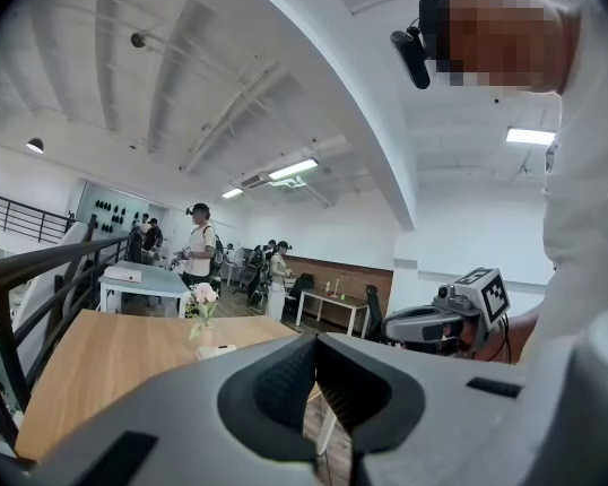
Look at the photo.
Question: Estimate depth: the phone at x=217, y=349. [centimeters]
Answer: Approximately 54.5 cm.

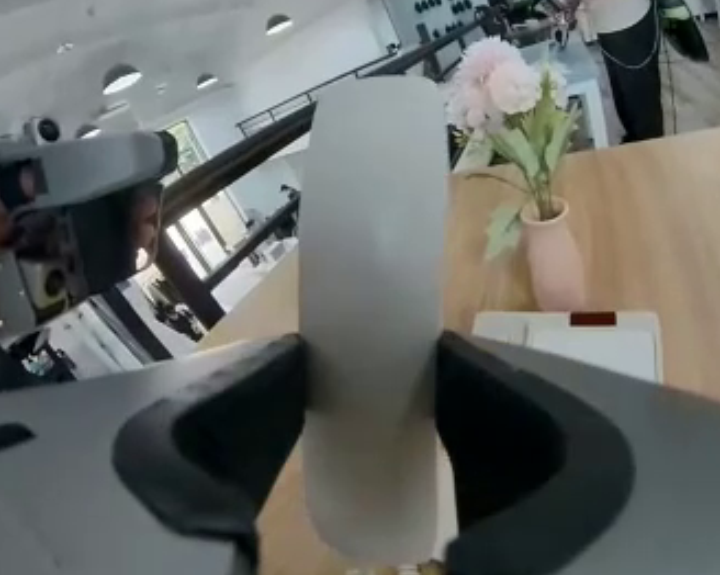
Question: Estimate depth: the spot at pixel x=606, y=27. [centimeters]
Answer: Approximately 89.3 cm.

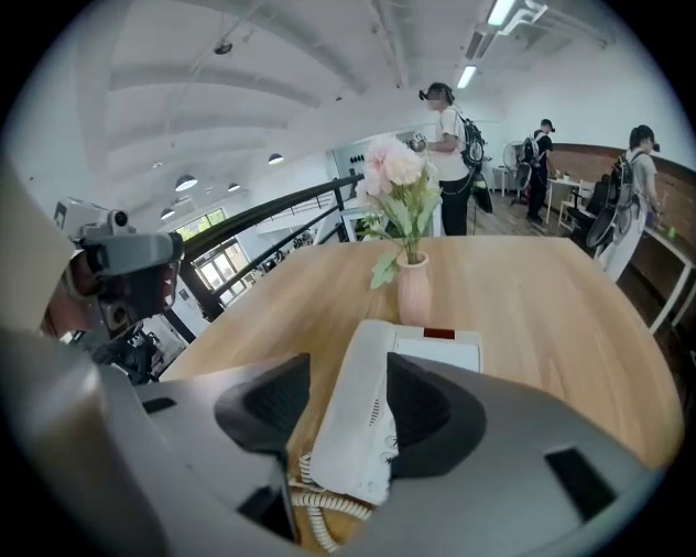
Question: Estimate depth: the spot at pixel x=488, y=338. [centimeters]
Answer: Approximately 21.8 cm.

